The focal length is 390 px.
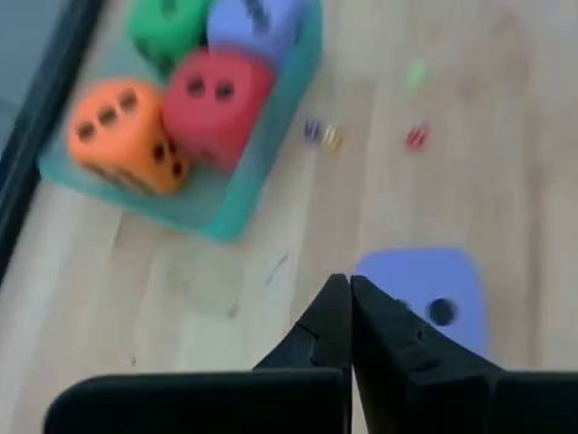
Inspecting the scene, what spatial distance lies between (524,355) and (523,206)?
0.378ft

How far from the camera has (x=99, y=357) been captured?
35.1 centimetres

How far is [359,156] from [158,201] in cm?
18.9

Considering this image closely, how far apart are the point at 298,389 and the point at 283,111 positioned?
1.068 ft

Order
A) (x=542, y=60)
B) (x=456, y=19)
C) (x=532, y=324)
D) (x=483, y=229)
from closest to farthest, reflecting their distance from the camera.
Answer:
(x=532, y=324) → (x=483, y=229) → (x=542, y=60) → (x=456, y=19)

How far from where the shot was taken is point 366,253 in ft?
1.06

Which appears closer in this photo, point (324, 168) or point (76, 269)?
point (324, 168)

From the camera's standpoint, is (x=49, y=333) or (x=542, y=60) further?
(x=49, y=333)

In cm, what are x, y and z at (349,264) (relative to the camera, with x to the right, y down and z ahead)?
(5.1, 4.0, 32.4)

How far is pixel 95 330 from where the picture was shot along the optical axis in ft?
1.18

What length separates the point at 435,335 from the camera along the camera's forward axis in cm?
6.9

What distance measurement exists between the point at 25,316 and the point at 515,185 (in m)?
0.46

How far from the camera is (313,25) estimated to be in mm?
327

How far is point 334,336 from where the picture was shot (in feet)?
0.23

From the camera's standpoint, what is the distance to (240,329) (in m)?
0.33

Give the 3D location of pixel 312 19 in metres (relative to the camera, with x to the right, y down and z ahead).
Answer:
(0.020, -0.162, 0.321)

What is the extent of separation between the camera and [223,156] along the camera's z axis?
0.33m
